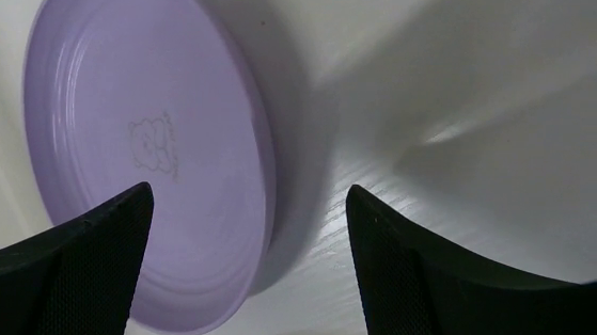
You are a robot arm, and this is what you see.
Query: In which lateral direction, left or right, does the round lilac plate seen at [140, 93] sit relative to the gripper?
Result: Left
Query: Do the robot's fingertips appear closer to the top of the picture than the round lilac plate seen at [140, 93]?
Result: No
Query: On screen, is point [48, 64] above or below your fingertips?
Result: Above
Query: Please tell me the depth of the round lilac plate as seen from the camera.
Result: 9.5 in
